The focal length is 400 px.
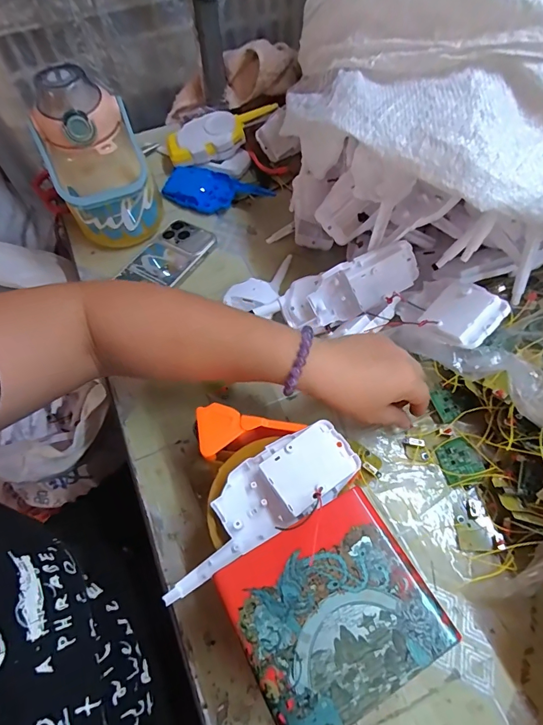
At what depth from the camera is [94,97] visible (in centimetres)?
42.3

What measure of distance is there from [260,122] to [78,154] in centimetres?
27.2

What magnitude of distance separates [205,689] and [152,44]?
89.5 cm

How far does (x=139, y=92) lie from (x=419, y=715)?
0.899 metres

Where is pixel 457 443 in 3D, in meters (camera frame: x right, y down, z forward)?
(0.178, 0.078, 0.372)

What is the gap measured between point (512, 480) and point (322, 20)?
0.451 m

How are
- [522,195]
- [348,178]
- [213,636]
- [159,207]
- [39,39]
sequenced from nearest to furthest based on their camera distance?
1. [522,195]
2. [213,636]
3. [348,178]
4. [159,207]
5. [39,39]

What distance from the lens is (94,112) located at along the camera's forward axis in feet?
1.361

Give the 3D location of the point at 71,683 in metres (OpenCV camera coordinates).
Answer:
(-0.112, 0.181, 0.216)

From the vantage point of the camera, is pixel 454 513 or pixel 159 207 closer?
pixel 454 513

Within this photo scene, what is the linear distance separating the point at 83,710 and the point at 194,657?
0.111m

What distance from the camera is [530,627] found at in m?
0.304

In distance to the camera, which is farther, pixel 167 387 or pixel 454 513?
pixel 167 387

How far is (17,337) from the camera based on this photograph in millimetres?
297

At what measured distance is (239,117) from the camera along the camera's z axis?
582mm

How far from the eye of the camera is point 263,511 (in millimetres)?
300

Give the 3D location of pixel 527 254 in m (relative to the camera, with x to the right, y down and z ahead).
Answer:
(0.229, -0.095, 0.354)

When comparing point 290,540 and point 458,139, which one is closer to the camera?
point 290,540

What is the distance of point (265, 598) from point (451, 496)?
20.5 cm

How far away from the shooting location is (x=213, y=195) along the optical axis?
575mm

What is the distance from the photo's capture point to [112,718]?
24.9 centimetres

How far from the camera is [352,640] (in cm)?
22.9

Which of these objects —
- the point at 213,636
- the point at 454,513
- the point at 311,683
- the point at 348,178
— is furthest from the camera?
the point at 348,178
